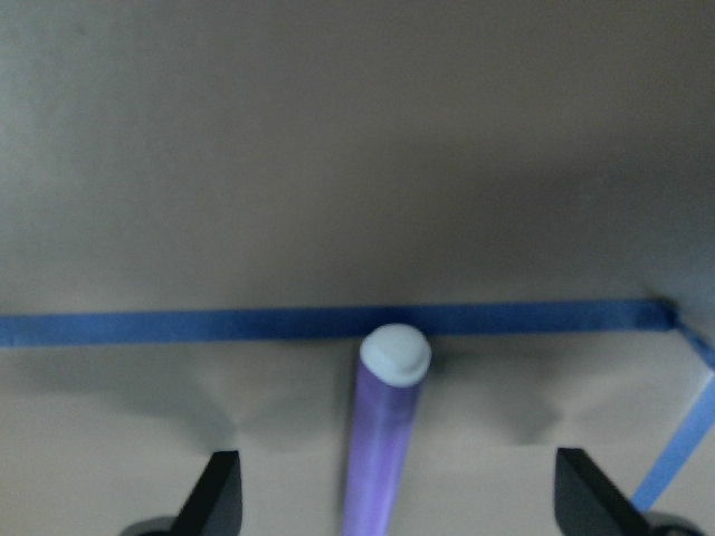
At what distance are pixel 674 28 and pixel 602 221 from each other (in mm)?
36

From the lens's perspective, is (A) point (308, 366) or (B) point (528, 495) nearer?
(A) point (308, 366)

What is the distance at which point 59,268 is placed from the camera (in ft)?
0.34

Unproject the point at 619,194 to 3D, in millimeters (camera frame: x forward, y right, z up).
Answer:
(97, 48, 14)

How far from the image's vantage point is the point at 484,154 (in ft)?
0.30

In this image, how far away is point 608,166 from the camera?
93 mm

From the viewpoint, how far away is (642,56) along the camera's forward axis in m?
0.08

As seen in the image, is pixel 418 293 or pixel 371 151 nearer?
pixel 371 151

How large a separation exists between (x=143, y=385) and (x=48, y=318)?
0.092 feet

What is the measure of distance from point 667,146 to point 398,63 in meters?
0.05

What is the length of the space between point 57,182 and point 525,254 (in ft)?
0.29

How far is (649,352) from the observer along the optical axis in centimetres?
12.7

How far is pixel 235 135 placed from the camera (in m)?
0.09

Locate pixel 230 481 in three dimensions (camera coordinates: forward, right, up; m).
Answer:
(0.131, -0.033, -0.054)

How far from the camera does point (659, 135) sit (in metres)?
0.09

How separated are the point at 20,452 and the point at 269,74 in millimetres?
134

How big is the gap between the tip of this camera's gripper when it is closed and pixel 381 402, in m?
0.05

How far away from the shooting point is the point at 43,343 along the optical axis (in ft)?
0.39

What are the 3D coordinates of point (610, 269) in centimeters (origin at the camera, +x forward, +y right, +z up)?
(10.9, 5.2, 0.0)

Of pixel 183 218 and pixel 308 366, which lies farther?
pixel 308 366

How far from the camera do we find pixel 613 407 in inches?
5.55

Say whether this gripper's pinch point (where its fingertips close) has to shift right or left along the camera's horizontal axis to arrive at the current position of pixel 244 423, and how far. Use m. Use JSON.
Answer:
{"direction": "left", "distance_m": 0.044}

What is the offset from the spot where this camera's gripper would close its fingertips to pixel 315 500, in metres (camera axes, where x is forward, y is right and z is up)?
(0.010, -0.027, -0.018)

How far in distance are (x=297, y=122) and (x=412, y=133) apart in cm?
1.9

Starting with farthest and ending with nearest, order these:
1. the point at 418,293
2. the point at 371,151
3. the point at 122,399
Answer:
the point at 122,399 → the point at 418,293 → the point at 371,151

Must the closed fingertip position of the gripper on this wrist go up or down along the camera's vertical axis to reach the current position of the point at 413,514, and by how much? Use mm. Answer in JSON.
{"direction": "down", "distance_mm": 27}

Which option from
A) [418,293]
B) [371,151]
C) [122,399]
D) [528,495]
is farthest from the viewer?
[528,495]
